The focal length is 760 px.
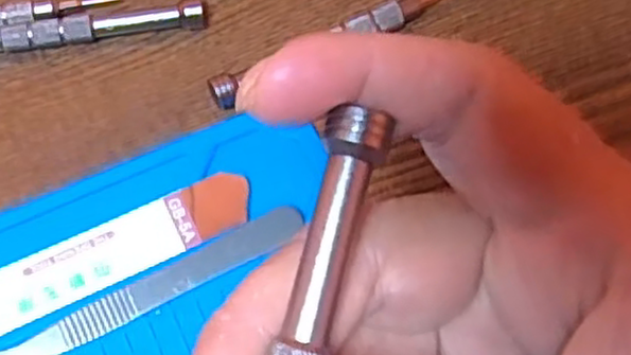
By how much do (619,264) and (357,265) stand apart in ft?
0.134

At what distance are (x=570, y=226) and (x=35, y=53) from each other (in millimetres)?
209

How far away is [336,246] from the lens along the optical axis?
0.433 ft

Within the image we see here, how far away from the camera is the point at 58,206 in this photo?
0.245m

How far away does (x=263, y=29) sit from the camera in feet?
0.926

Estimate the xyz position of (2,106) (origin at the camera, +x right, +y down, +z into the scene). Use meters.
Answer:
(-0.112, -0.025, 0.262)

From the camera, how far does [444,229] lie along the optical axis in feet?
0.472

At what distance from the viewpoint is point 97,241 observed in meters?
0.240

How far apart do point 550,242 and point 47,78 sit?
19.8cm

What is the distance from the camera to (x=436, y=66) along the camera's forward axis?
0.130 m

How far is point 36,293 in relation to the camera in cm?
23.1

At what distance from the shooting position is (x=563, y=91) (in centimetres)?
28.0

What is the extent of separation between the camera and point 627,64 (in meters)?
0.284

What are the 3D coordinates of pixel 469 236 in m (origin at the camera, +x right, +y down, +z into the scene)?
(0.027, 0.010, 0.144)

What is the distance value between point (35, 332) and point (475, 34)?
0.184 meters

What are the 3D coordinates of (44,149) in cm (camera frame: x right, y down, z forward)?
(-9.5, -0.9, 25.6)
